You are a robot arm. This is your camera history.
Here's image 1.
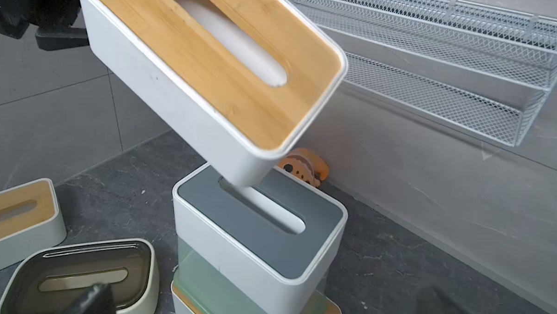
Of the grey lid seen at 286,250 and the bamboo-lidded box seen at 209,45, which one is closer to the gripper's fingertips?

The bamboo-lidded box

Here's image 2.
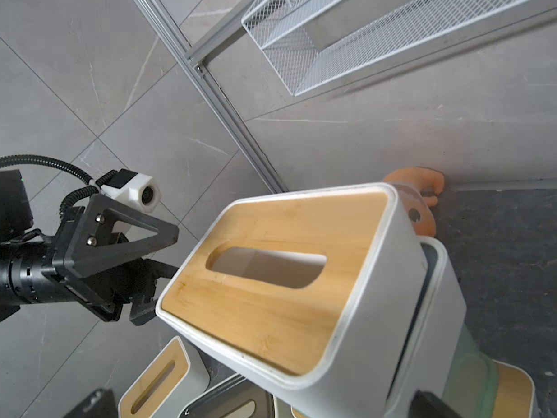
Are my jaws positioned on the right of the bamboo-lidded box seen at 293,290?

No

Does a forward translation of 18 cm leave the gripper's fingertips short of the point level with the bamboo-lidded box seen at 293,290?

No

